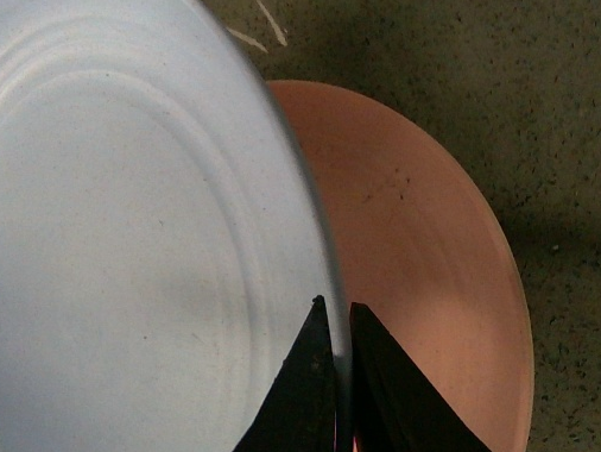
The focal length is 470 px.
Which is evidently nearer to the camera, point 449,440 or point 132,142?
point 449,440

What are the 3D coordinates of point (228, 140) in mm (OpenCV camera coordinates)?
(-18, -22, 121)

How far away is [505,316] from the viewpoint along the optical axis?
156 mm

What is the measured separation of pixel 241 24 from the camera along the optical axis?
0.274m

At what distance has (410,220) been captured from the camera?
179mm

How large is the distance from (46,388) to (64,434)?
1.7 centimetres

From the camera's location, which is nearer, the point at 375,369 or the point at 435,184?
the point at 375,369

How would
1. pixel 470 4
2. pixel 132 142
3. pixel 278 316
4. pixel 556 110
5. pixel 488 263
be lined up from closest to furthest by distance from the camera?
pixel 278 316
pixel 132 142
pixel 488 263
pixel 556 110
pixel 470 4

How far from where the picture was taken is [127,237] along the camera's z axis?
14.0cm

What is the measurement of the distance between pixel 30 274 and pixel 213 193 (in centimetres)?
8.3

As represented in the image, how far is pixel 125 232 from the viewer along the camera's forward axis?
141 millimetres

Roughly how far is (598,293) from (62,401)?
0.188 m

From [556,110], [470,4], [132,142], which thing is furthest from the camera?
[470,4]

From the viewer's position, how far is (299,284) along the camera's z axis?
0.114 m

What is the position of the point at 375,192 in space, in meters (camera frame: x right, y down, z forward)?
(0.029, -0.013, 0.185)

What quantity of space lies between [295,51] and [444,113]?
0.299ft

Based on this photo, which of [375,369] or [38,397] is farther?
[38,397]

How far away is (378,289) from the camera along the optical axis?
0.187 m

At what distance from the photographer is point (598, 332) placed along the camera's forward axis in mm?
168

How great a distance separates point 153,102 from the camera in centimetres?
13.5

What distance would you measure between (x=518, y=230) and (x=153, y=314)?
138 millimetres

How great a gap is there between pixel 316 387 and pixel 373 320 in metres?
0.022

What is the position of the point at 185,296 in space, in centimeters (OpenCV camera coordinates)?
(-3.2, 2.0, 13.2)
